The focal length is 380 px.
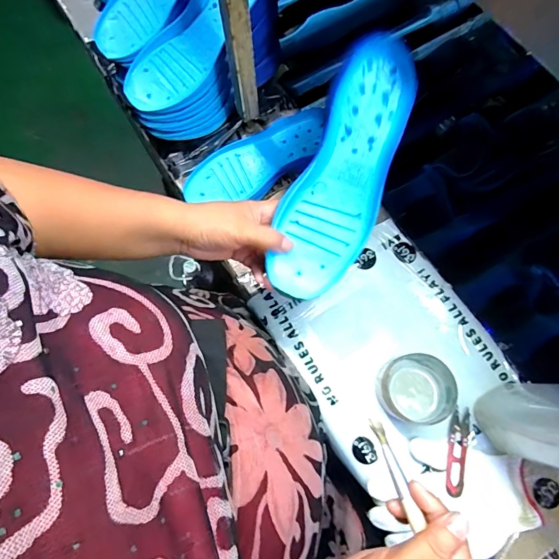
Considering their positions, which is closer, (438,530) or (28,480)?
(28,480)

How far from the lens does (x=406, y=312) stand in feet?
1.73

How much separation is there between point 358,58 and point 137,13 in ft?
1.34

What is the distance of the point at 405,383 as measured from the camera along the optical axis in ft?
1.51

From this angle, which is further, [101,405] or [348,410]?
[348,410]

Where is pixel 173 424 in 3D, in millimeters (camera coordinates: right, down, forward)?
(-60, 81, 214)

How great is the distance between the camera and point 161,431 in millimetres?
209

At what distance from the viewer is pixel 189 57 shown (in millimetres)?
535

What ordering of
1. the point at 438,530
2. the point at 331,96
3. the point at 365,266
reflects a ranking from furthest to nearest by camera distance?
the point at 365,266 > the point at 331,96 > the point at 438,530

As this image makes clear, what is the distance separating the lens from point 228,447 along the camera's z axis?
288mm

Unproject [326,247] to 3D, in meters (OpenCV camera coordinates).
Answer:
(0.049, -0.033, 0.393)

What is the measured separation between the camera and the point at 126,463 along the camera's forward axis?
0.18 metres

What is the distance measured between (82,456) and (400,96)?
1.243 ft

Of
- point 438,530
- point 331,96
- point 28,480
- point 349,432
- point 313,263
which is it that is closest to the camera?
point 28,480

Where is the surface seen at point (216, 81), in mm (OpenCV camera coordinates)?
(-92, -288, 553)

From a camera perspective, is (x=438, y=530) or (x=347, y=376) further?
(x=347, y=376)

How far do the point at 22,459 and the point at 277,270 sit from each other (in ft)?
0.88

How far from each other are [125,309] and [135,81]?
45.5cm

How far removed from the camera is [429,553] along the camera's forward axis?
0.24 metres

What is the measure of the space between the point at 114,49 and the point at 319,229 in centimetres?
44.7

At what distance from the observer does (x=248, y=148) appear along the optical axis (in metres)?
0.58

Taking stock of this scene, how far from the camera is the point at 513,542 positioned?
44.8 centimetres

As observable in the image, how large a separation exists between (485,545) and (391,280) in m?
0.33
